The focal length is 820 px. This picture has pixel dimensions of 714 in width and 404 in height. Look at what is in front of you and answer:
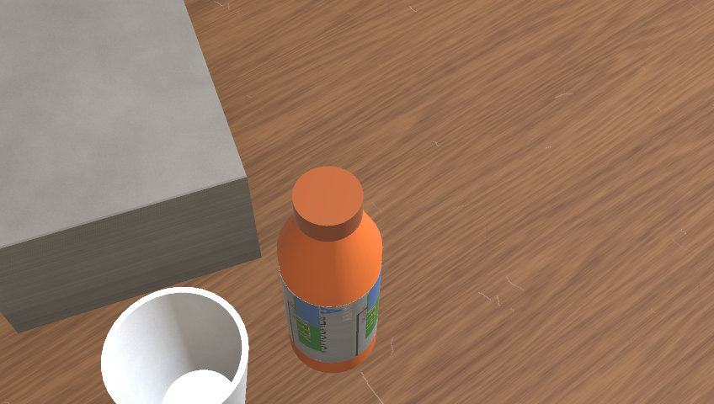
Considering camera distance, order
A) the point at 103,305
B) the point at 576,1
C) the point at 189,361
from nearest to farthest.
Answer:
the point at 189,361, the point at 103,305, the point at 576,1

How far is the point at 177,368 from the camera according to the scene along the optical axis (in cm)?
43.4

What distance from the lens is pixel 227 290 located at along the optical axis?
18.67 inches

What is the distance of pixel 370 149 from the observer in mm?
530

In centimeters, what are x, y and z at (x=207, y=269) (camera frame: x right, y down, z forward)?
(-8.7, 3.9, 47.5)

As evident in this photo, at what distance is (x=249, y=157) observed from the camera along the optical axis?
526mm

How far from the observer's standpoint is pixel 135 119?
1.421ft

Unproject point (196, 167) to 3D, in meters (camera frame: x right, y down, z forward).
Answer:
(-0.082, -0.017, 0.417)

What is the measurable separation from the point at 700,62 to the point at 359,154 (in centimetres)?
25.2

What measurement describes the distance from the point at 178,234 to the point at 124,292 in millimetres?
57

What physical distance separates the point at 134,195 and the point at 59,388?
0.12m

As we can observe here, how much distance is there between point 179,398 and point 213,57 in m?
0.25

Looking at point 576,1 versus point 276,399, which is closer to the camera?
point 276,399

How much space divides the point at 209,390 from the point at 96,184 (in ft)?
0.41

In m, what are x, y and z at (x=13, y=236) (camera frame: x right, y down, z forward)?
(-0.165, 0.017, 0.394)

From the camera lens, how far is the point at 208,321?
1.323ft

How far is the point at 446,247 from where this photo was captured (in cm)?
49.1

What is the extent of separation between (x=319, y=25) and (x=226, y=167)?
20.8cm

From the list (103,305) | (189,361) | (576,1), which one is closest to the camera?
(189,361)

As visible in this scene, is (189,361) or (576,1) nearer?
(189,361)

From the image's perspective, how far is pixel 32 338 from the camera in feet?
1.50

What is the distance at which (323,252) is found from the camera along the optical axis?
35.3 cm

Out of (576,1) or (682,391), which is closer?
(682,391)
